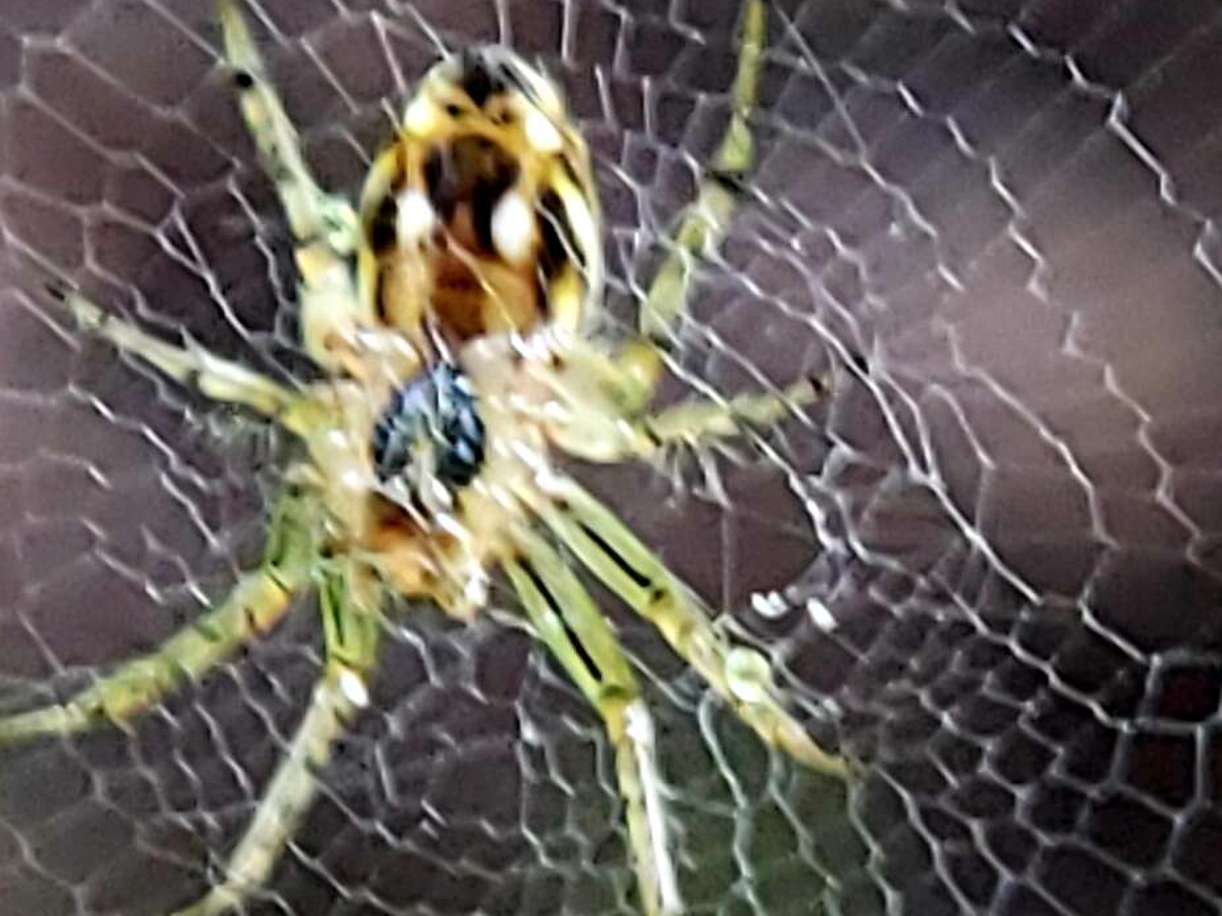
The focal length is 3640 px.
Give the 3D distance separating the spot at pixel (675,539) and the spider @ (454,427).
0.5 cm.
Please estimate how far the spot at pixel (1061,562) lies from the spot at pixel (38,270).
A: 1.7 cm
B: 2.8 cm
A
What's the distance from my viewpoint to the spider?
A: 2.8 cm
B: 5.6 cm
B
The spot at pixel (675,539) is how far from the camera?
A: 6.0 cm
B: 9.6 cm
A
I'm checking: the spot at pixel (38,270) further than 7.3 cm from the camera?
A: No
B: Yes
A
Estimate the camera's range to the spot at pixel (767,885).
A: 5.6 cm
B: 7.9 cm
A
